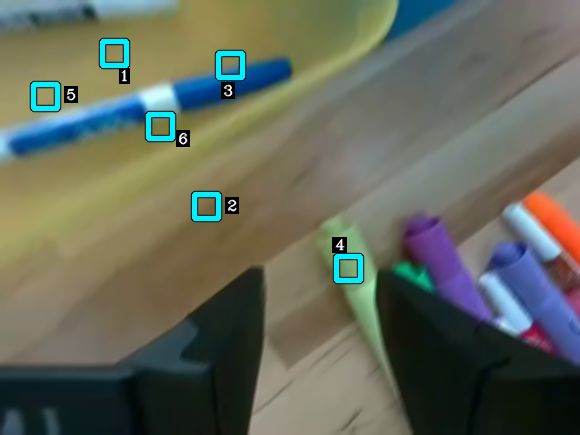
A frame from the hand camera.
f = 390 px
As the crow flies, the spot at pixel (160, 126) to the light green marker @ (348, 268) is 8 cm.
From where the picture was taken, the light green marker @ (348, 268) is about 14 cm away.
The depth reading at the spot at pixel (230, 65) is 14 cm.
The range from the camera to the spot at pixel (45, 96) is 13 cm.
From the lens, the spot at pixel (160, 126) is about 14 cm away.
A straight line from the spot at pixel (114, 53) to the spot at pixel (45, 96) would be 3 cm long.
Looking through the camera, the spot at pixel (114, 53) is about 13 cm away.
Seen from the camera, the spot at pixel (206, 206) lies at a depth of 14 cm.
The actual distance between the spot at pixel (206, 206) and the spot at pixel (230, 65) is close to 5 cm.
